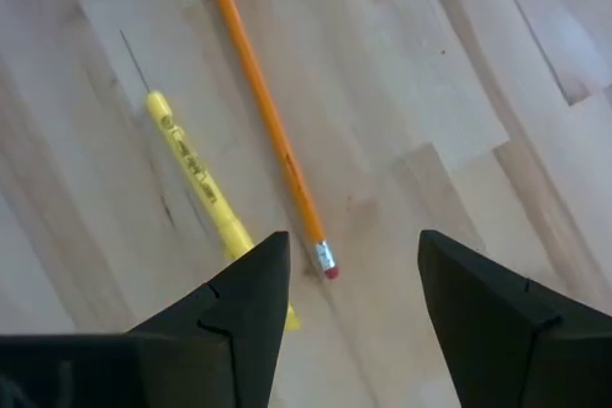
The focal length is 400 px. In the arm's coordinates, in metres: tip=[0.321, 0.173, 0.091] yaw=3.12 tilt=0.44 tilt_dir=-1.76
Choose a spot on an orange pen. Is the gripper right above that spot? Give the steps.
Orange pen: pixel (307, 210)
Spot straight below the gripper: (332, 233)
Offset right in the picture ≈ -0.013 m
Offset up in the picture ≈ 0.012 m
Picture right, in the arm's axes = (cos(yaw), sin(yaw)) = (cos(3.12), sin(3.12)) = (-1.000, 0.022)
Picture up, in the arm's axes = (-sin(yaw), cos(yaw)) = (-0.022, -1.000)
Move = offset right × picture right + offset up × picture up = -0.013 × (-1.000, 0.022) + 0.012 × (-0.022, -1.000) = (0.013, -0.012) m
New position = tip + move = (0.321, 0.173) + (0.013, -0.012) = (0.334, 0.161) m
Distance to move = √(0.013² + (-0.012)²) = 0.018 m
Lined up (within 0.02 m)? 0.018 < 0.02, so yes
